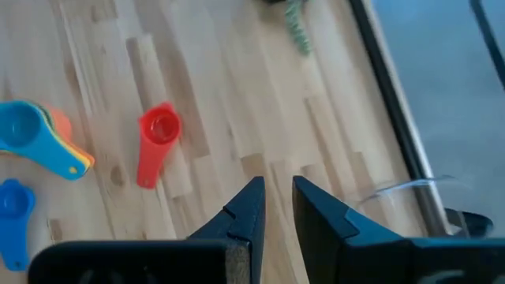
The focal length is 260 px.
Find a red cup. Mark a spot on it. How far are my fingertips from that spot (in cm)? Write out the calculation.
Where the fingertips would meet: pixel (282, 186), depth ≈ 10.9 cm
Red cup: pixel (160, 125), depth ≈ 41.2 cm
Ahead = object depth - fingertip depth = 41.2 - 10.9 = 30.3 cm
Right of the fingertips ≈ -16.7 cm
Down from the fingertips ≈ -4.6 cm
Distance = √(ahead² + right² + down²) = √(30.3² + (-16.7)² + (-4.6)²) = 34.9 cm
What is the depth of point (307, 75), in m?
0.454
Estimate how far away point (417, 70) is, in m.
1.405
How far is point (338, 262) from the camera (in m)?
0.062
